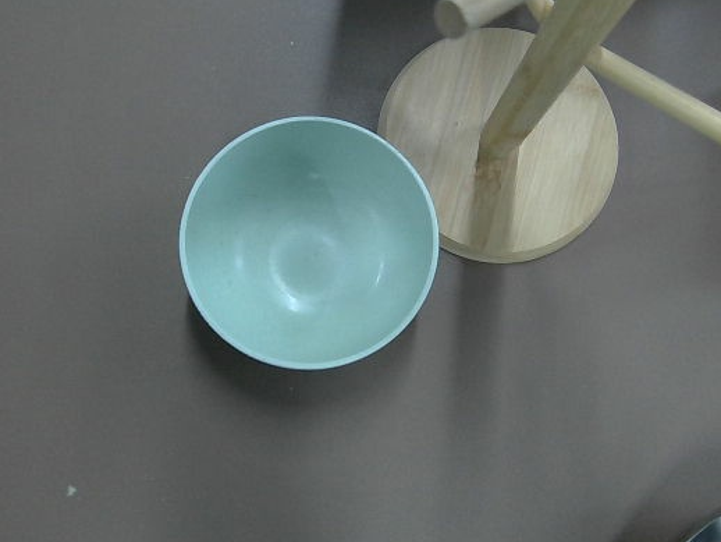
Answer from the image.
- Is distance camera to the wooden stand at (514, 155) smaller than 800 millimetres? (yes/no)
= Yes
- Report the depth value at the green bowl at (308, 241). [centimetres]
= 38.2
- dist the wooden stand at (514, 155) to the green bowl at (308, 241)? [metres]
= 0.136
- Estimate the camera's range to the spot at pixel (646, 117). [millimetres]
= 410
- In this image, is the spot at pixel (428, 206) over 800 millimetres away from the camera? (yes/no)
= No
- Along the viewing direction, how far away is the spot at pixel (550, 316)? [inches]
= 15.3
